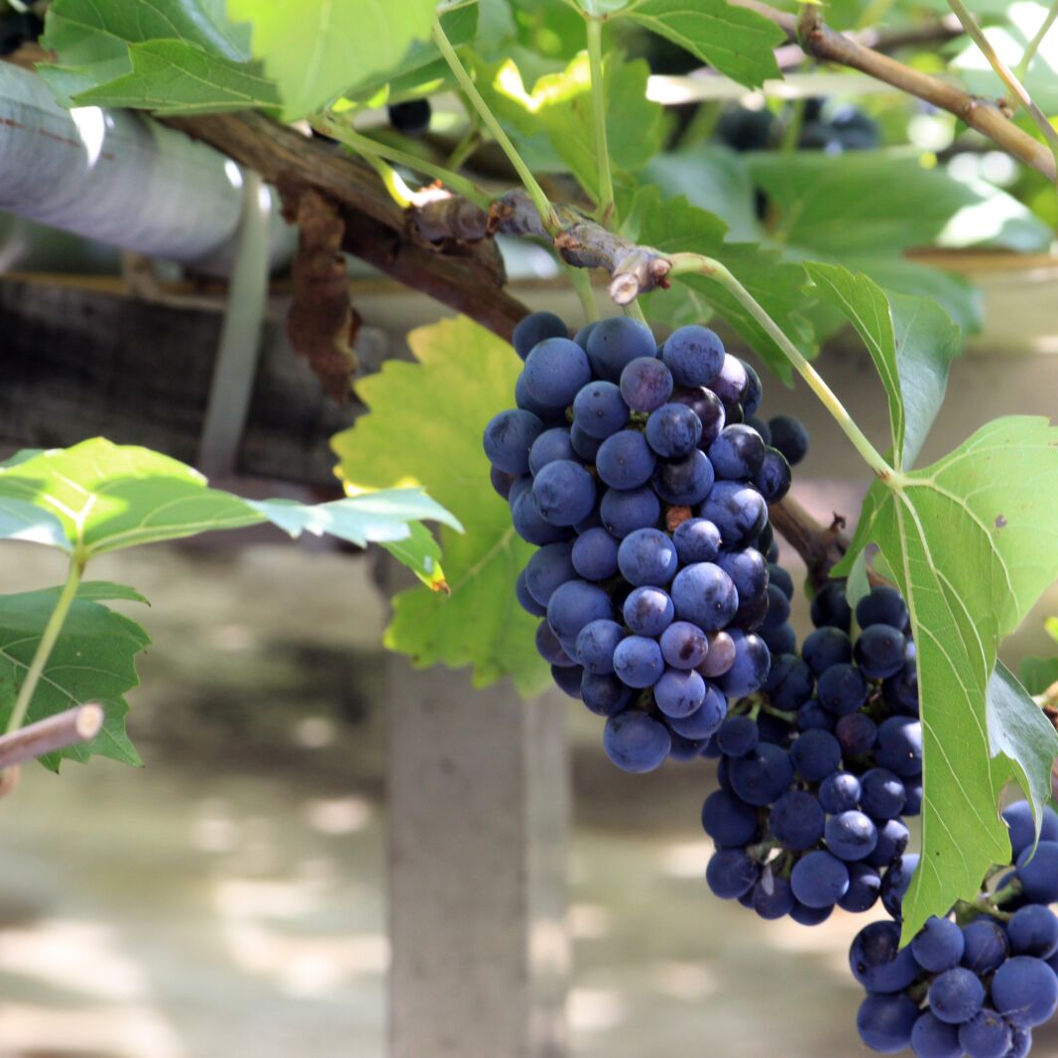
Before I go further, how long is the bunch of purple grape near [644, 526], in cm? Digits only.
12.5
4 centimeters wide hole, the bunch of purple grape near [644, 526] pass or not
No
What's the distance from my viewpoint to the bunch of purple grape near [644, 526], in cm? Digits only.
60.9
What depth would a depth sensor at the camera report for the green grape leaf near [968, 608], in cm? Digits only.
64.4
